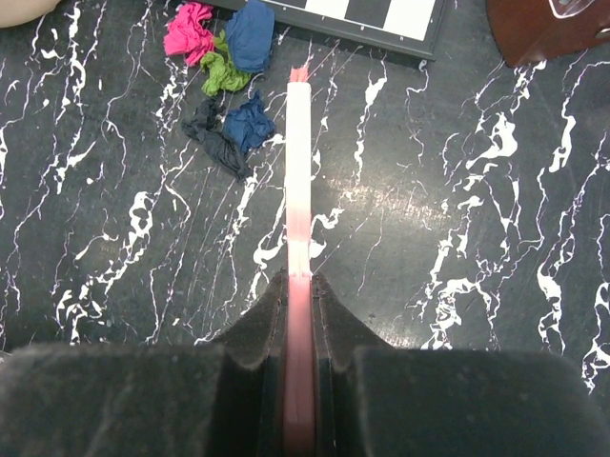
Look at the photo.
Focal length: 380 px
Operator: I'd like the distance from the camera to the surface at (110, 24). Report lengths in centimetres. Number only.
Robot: 36.1
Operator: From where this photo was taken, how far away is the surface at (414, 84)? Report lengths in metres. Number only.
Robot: 0.341
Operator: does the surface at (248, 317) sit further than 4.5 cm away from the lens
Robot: yes
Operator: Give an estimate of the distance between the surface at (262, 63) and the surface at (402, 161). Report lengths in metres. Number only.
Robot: 0.153
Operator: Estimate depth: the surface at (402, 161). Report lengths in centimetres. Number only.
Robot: 34.4
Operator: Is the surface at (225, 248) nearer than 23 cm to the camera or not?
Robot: no
